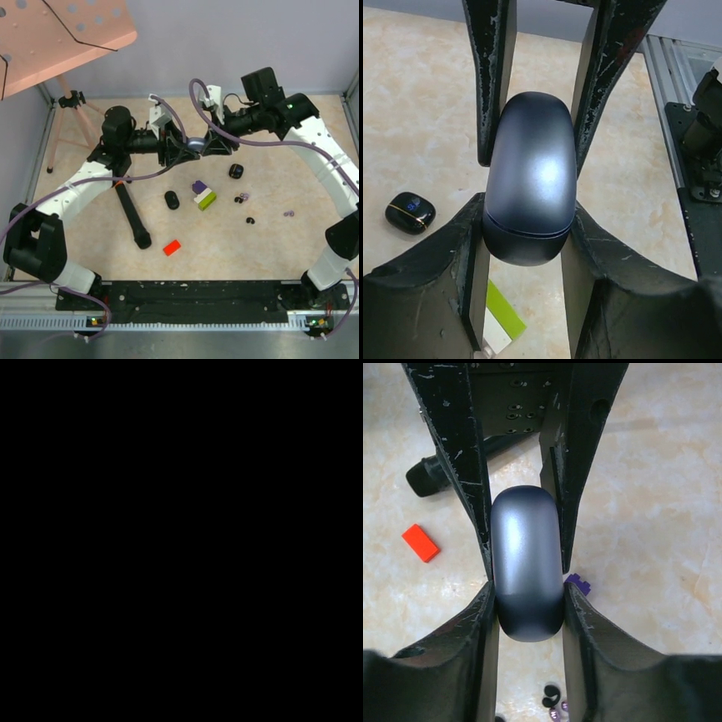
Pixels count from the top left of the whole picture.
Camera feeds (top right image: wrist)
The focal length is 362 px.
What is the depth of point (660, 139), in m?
0.58
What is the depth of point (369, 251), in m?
0.40
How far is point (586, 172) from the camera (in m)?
0.51
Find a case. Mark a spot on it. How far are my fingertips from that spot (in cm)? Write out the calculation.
Where the fingertips would meet: pixel (524, 205), depth ≈ 14.9 cm
Case: pixel (532, 180), depth ≈ 11.3 cm
Ahead = object depth − fingertip depth = 11.3 − 14.9 = -3.6 cm
Right of the fingertips ≈ 0.2 cm
Down from the fingertips ≈ -1.3 cm
Total distance = √(ahead² + right² + down²) = √((-3.6)² + 0.2² + (-1.3)²) = 3.8 cm
